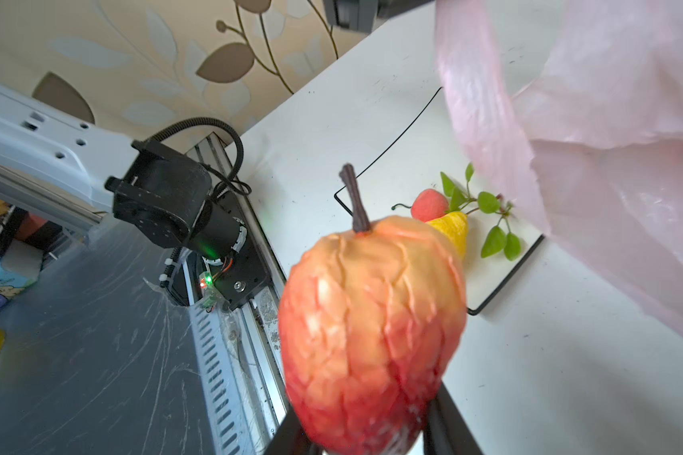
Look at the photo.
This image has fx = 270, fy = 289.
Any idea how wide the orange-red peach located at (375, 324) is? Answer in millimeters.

48

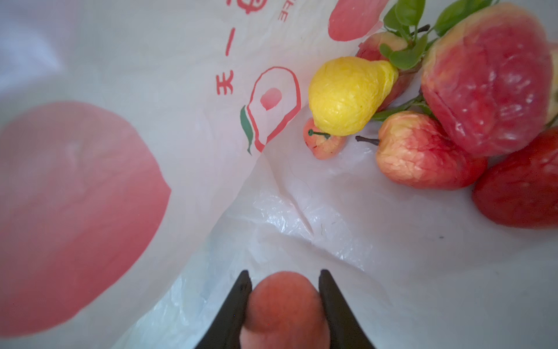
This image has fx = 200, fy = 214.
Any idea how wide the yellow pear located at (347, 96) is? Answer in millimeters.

54

